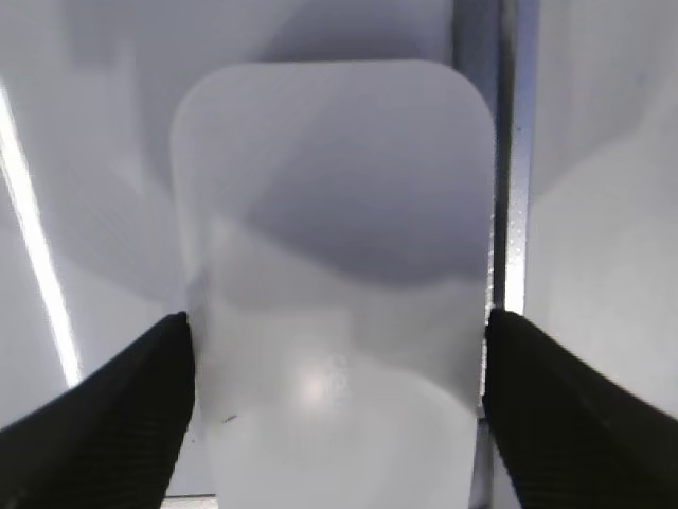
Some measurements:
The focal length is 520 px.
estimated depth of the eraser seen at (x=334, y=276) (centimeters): 11
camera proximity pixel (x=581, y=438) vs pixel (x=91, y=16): pixel (x=581, y=438)
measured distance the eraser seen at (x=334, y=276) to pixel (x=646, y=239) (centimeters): 9
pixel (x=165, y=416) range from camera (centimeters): 10
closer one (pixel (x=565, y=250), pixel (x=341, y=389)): pixel (x=341, y=389)
